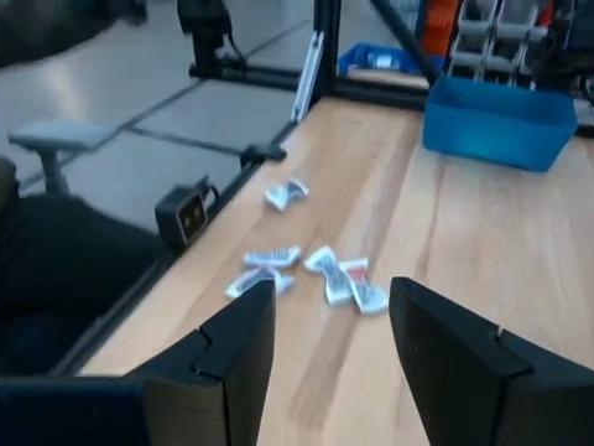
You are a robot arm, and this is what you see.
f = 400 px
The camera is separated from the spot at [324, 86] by 71.1cm.
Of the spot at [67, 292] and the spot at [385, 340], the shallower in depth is the spot at [385, 340].
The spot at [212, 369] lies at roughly 5.9cm from the camera.
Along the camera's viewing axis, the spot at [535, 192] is 49.3cm out.
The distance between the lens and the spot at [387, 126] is 63.5cm.
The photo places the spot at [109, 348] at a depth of 32.1cm.
